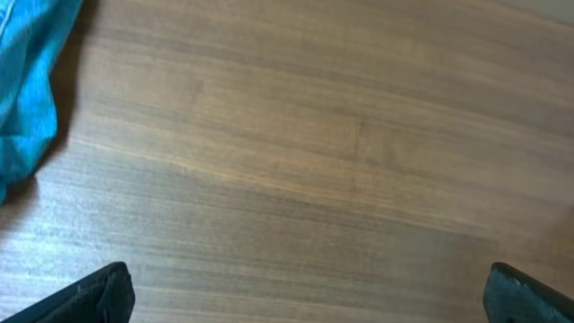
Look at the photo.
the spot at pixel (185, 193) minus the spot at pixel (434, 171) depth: -5.3cm.
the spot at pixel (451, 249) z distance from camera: 32.5cm.
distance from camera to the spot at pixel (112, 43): 36.3cm.
